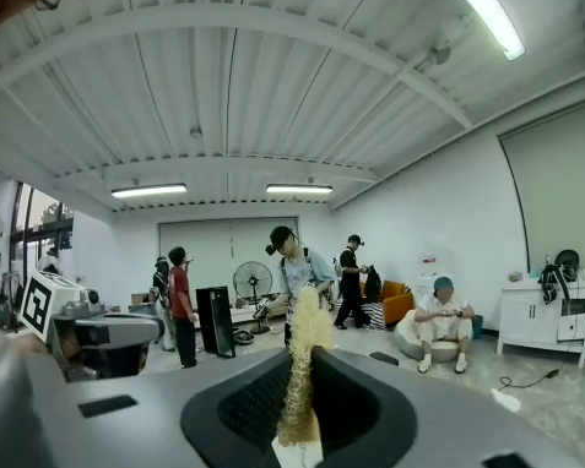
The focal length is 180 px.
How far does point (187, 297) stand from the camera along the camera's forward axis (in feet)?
6.57

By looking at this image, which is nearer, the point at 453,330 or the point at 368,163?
the point at 453,330

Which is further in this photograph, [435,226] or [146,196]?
[146,196]

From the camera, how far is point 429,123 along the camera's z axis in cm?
191.5

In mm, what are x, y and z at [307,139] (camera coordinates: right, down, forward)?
(182, -1286, 2382)

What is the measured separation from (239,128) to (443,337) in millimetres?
3324

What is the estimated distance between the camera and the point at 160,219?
382.7 cm

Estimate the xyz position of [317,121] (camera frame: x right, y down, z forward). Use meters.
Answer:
(0.273, -1.356, 2.066)

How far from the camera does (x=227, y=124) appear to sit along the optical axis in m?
1.94

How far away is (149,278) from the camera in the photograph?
3545 millimetres

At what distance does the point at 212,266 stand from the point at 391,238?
13.028 ft

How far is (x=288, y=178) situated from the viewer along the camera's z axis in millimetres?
3528

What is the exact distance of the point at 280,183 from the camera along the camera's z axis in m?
3.68

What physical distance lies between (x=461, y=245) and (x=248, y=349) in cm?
358.6

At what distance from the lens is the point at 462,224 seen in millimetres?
1955

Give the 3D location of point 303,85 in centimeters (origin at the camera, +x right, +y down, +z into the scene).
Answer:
(7.9, -142.7, 153.8)

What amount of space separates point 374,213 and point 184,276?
358.3cm

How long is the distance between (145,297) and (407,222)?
18.042ft

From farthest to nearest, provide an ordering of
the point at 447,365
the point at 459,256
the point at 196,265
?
the point at 196,265 → the point at 459,256 → the point at 447,365

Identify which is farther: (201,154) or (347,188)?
(347,188)

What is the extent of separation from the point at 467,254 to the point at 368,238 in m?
2.12

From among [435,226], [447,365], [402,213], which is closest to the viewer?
[447,365]

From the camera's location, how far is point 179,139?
201.5 cm
